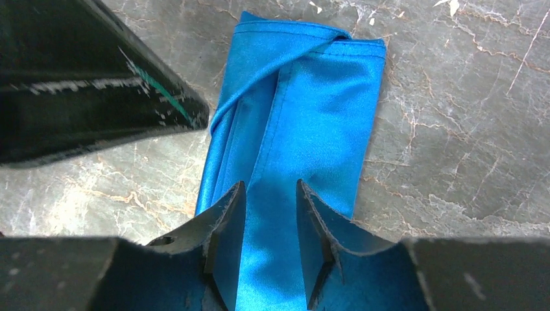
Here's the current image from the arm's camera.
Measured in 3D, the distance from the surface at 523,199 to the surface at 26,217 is 0.342 m.
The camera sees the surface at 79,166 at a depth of 0.209 m.
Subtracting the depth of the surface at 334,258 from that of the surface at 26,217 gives 0.164 m.
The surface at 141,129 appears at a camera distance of 0.115 m.
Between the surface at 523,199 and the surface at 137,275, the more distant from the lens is the surface at 523,199.
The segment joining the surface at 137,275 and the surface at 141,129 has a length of 0.088 m.
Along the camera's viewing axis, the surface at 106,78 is 0.099 m out.
